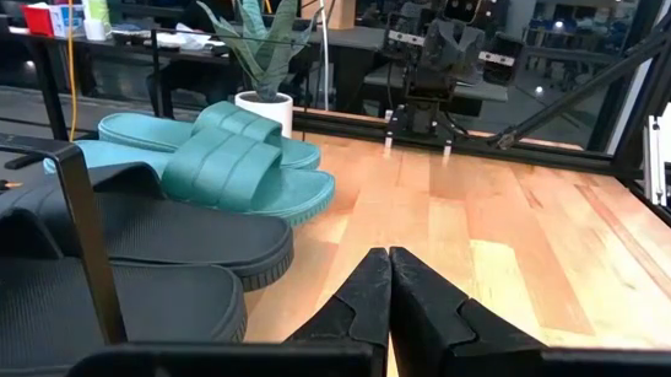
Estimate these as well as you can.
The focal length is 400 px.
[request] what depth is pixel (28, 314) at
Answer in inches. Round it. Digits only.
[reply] 8
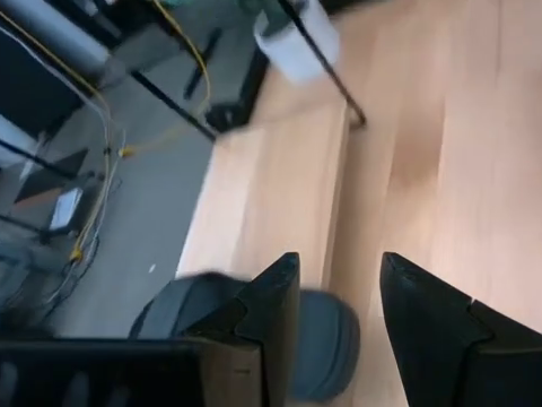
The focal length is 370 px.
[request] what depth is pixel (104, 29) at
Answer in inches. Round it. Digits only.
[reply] 186
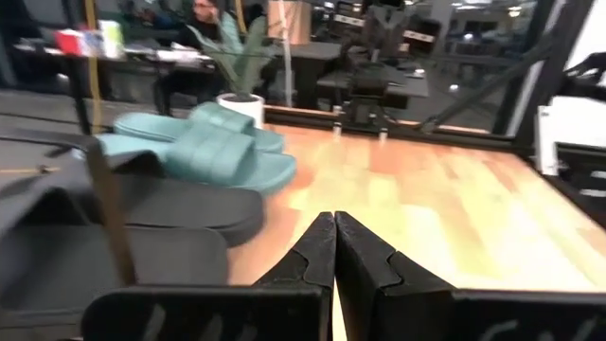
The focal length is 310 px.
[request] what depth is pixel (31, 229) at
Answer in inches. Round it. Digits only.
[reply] 9
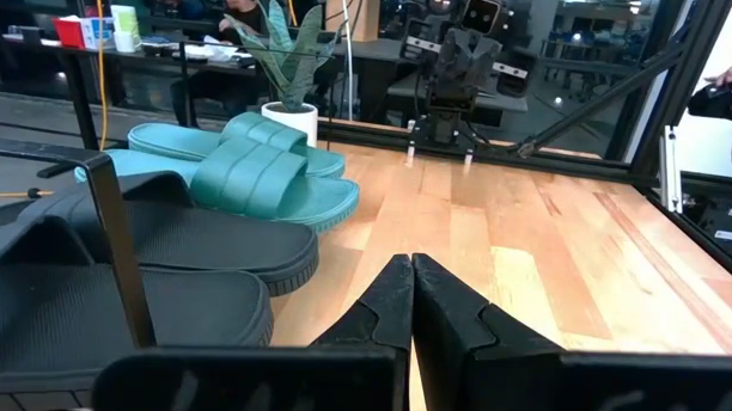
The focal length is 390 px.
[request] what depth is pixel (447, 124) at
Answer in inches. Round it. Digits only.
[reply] 28
